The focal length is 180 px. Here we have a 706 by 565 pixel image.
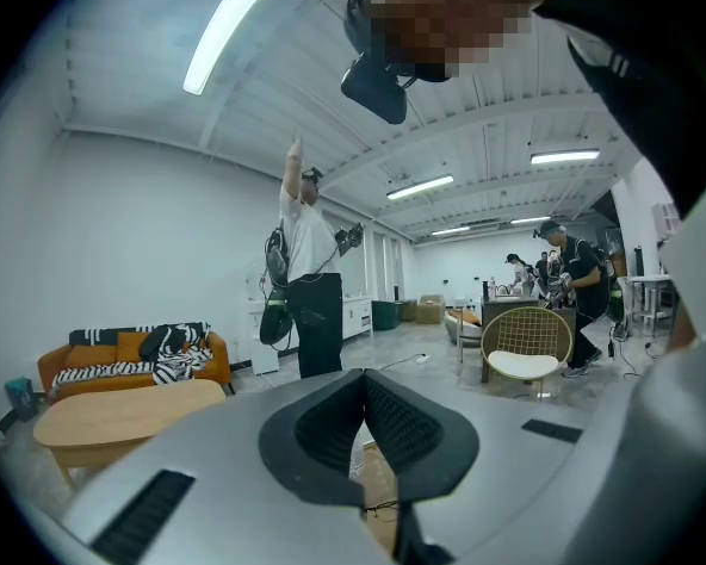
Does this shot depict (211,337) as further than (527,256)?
No

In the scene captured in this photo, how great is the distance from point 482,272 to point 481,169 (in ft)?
10.10

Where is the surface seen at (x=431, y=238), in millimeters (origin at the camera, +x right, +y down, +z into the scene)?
(2321, -1299, 4986)

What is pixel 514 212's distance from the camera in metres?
3.57

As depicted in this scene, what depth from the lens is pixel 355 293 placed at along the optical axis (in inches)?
152.18

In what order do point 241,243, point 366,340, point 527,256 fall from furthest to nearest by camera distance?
point 527,256
point 366,340
point 241,243

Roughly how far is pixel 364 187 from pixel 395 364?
313.7 cm

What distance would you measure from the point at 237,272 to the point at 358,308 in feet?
6.51

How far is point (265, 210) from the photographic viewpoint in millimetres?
2422

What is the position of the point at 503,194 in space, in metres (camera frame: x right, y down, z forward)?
(3.486, -2.040, 3.138)

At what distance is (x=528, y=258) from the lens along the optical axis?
380.0 centimetres

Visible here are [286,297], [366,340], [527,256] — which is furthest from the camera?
[527,256]

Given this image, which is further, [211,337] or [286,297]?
[211,337]

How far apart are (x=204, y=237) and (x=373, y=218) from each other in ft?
11.53

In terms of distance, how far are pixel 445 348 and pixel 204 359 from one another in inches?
114.46

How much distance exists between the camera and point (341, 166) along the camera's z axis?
8.473 ft

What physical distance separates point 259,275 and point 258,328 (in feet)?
2.01

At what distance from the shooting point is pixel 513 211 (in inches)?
140.84

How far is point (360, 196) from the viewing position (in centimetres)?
361.2

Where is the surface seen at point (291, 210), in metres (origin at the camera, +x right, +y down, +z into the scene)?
(-0.386, -0.449, 1.049)

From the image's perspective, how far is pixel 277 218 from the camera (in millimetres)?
2572

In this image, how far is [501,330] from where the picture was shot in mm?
1048

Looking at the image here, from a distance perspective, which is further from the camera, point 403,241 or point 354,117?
point 403,241
